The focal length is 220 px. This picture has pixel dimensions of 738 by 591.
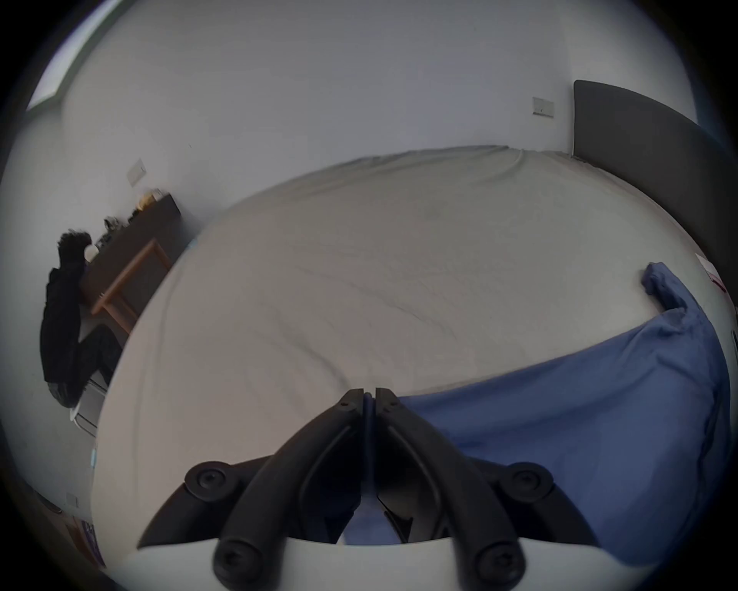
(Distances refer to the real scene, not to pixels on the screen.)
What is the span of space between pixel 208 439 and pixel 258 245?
0.399 metres

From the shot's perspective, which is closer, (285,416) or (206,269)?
(285,416)

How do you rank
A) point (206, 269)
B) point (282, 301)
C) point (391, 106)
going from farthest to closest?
point (391, 106), point (206, 269), point (282, 301)

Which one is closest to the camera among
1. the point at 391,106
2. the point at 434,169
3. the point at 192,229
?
the point at 434,169

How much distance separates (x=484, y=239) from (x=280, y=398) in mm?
346

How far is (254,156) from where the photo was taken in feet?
2.461

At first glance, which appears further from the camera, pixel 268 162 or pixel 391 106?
pixel 268 162

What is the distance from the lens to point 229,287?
0.355 m

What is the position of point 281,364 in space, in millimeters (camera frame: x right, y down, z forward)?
(-99, 76, 224)

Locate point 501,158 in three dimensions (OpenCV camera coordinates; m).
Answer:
(0.494, -0.518, 0.616)

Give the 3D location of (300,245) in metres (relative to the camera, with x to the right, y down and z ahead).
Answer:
(-0.130, -0.096, 0.395)

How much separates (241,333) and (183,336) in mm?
156

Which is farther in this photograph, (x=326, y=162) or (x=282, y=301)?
(x=326, y=162)

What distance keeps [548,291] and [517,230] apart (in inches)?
5.54

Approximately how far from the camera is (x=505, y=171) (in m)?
0.506

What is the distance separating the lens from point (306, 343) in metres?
0.238

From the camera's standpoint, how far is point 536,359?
0.165 metres

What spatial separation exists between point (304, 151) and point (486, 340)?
38.07 inches

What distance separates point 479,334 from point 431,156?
0.767m

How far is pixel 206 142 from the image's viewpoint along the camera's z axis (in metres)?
0.641

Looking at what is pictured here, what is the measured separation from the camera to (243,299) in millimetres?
319

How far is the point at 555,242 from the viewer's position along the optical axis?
0.869 feet

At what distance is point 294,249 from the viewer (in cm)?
38.9
